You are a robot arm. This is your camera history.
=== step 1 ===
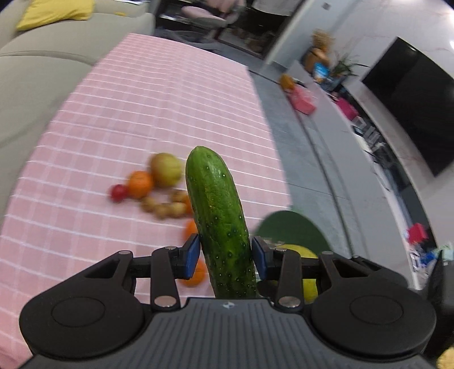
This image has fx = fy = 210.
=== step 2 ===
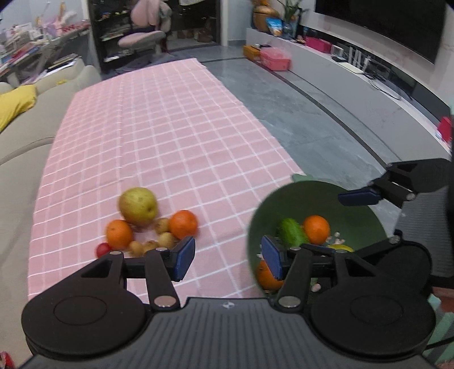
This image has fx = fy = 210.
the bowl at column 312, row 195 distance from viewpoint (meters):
0.29
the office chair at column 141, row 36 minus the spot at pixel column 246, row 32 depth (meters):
-0.71
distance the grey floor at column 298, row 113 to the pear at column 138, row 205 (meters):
1.30
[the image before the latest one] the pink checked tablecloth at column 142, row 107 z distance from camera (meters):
0.47
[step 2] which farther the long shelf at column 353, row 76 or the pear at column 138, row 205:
long shelf
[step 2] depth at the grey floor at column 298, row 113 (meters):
1.30
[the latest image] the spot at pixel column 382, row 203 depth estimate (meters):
0.84
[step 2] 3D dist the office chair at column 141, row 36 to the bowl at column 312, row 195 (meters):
2.13
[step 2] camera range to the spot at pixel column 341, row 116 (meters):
1.31
